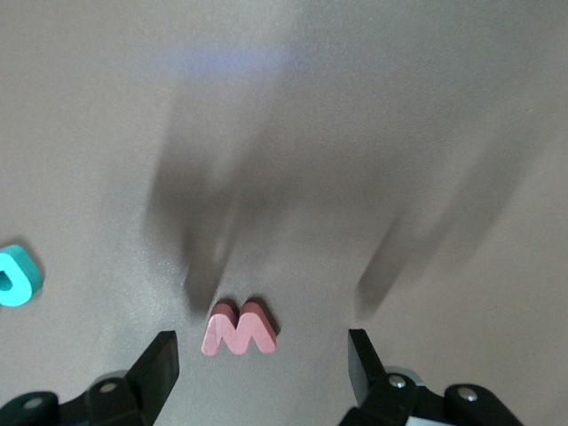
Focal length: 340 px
To narrow the gap between the small blue foam letter at (20, 275) and the pink zigzag letter at (253, 324) by nudging only the pink zigzag letter at (253, 324), which side of the pink zigzag letter at (253, 324) do you touch, left or right, in the camera's view?
A) left
B) right
B) right
Compared with the small blue foam letter at (20, 275), which side edge of the frame is the pink zigzag letter at (253, 324) farther from, left or right?
A) right
B) left
B) left
